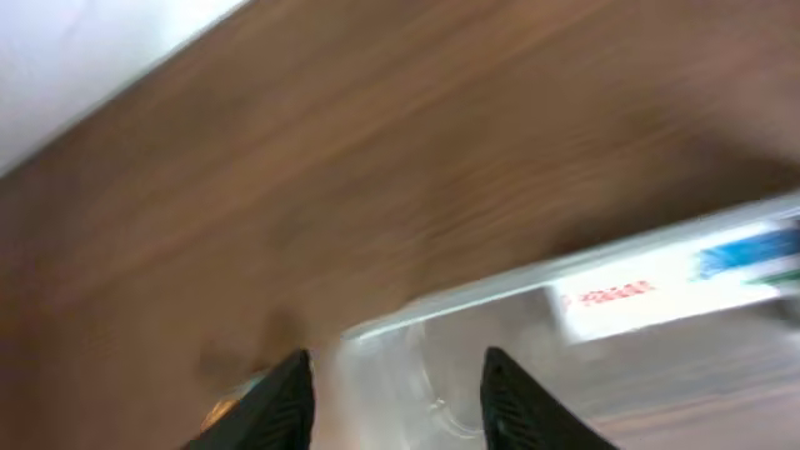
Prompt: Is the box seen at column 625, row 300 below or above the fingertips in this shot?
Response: Above.

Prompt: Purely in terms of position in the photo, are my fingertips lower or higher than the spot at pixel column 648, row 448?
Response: Higher.

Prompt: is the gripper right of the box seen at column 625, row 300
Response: nope

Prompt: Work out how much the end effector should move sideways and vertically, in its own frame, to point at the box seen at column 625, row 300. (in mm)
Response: Right: 135 mm, then down: 75 mm.

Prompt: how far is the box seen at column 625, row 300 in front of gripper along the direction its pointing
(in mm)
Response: About 128 mm.

